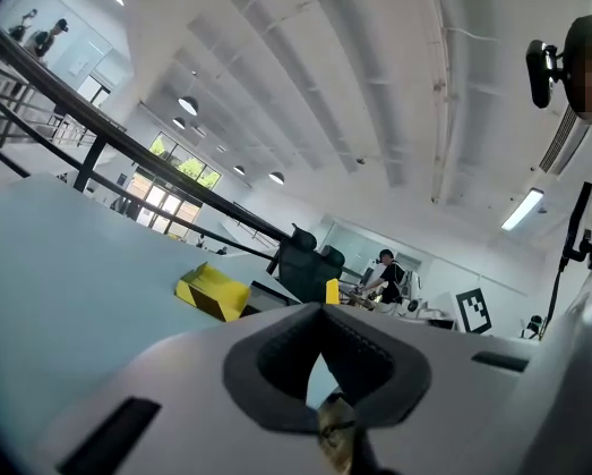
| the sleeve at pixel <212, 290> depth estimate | 0.56 metres |
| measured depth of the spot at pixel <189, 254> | 0.74 metres |
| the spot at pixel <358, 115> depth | 2.91 metres |
